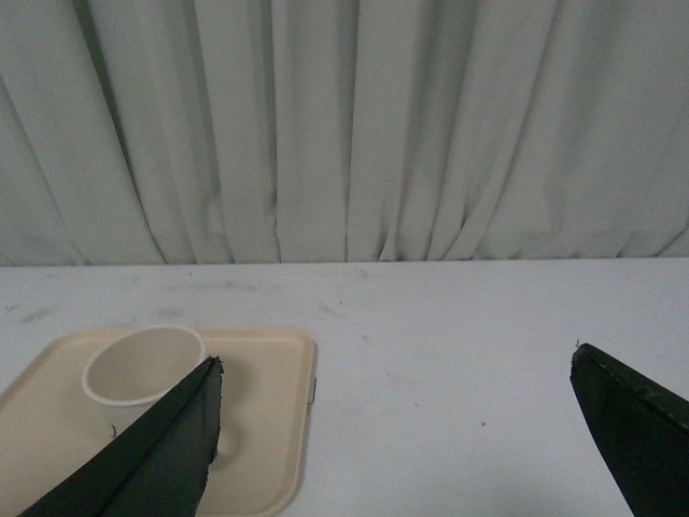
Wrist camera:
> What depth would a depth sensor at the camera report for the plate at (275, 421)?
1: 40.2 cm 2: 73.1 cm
1
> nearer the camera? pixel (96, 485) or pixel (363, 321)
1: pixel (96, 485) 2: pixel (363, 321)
1
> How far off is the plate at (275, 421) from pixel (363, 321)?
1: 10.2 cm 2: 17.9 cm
2
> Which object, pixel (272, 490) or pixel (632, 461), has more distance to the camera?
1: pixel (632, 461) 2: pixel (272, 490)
2
